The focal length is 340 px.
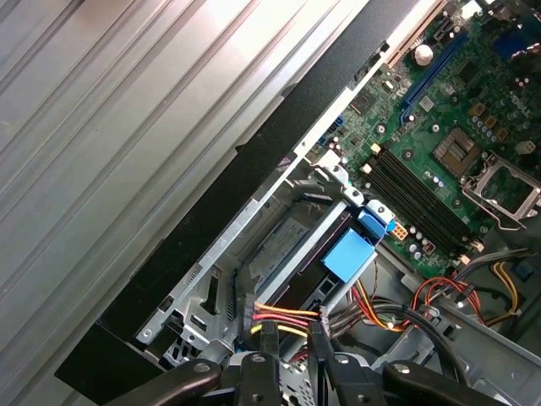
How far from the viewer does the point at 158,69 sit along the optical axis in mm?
325

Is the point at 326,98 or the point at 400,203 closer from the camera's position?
the point at 326,98

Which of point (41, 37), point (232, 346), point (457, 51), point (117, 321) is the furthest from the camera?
point (457, 51)

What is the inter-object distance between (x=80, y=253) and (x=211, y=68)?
0.226 metres

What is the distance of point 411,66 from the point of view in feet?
1.086

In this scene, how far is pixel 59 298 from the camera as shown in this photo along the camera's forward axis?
0.331 meters

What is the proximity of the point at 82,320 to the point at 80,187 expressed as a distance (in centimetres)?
13.4

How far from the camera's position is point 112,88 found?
32.1cm

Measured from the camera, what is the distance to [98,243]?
1.088ft

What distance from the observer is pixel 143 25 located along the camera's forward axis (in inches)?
12.56

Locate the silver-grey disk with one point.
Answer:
(292,245)

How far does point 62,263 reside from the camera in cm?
32.9

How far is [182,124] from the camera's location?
33.2cm

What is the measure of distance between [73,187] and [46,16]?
0.159 m

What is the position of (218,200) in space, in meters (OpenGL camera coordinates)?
(-0.026, 0.004, -0.165)

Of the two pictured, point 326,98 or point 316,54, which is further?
point 316,54

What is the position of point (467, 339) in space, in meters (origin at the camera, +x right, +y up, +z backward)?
(0.172, -0.116, -0.290)

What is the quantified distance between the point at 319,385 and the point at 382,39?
160 mm
